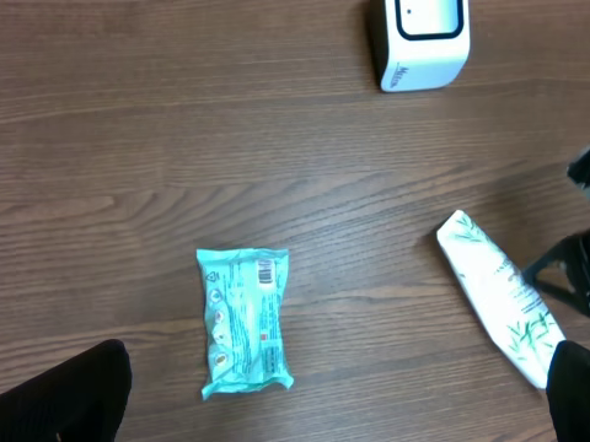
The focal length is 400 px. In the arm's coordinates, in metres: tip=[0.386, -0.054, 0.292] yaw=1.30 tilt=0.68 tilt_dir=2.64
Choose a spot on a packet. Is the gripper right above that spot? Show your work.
Packet: pixel (245, 274)
Spot straight below the gripper: (275, 321)
Gap right in the image ≈ -0.028 m
Gap up in the image ≈ 0.042 m
Image right, in the arm's axes = (cos(yaw), sin(yaw)) = (cos(1.30), sin(1.30)) = (0.267, 0.964)
Image up, in the arm's axes = (-sin(yaw), cos(yaw)) = (-0.964, 0.267)
Move = gap right · image right + gap up · image up = -0.028 · (0.267, 0.964) + 0.042 · (-0.964, 0.267) = (-0.048, -0.016) m
Target = tip + move = (0.386, -0.054) + (-0.048, -0.016) = (0.338, -0.070) m
Length of the move = √((-0.048)² + (-0.016)²) = 0.051 m
Lined up (within 0.02 m)? 0.051 ≥ 0.02, so no
